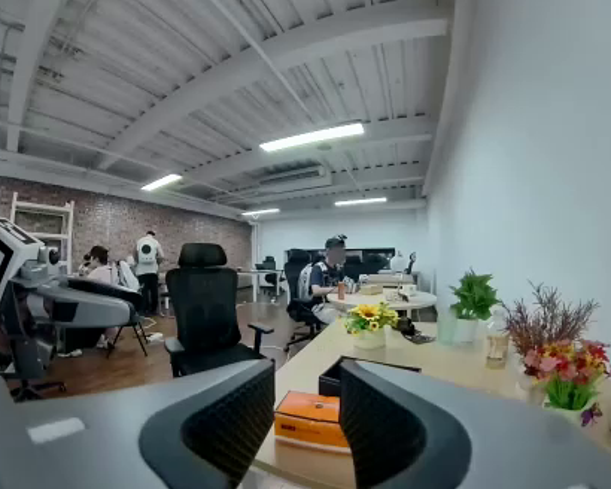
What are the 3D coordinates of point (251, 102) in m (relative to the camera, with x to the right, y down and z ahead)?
(-0.705, -1.841, 2.614)

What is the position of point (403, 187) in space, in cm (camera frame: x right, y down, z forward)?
(232.6, -138.8, 505.1)

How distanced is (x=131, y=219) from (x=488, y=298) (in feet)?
19.150

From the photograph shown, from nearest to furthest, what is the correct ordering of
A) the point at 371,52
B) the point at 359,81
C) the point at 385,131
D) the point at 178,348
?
the point at 178,348, the point at 371,52, the point at 359,81, the point at 385,131

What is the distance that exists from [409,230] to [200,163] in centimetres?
482.8

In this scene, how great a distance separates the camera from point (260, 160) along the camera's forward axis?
12.798 ft

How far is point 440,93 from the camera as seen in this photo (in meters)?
1.963

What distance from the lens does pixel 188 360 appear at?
4.136 ft

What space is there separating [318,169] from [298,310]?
3055 mm

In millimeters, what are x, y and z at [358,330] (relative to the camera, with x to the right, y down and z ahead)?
(195, 317, 784)

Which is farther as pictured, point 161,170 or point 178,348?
point 161,170

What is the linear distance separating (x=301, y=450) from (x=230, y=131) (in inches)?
153.41

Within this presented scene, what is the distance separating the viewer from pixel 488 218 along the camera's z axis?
1.478 meters

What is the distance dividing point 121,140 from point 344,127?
11.342 ft

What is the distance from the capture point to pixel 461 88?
1.581m

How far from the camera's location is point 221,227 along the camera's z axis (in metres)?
5.601

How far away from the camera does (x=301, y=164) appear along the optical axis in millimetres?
4650

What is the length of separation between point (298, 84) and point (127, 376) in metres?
3.614

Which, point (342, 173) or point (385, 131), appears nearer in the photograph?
point (385, 131)

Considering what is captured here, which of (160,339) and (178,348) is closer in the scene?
(178,348)

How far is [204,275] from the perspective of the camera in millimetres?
1524

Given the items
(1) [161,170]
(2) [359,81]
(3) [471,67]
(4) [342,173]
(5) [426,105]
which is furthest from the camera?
(4) [342,173]

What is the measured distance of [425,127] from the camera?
2788 millimetres
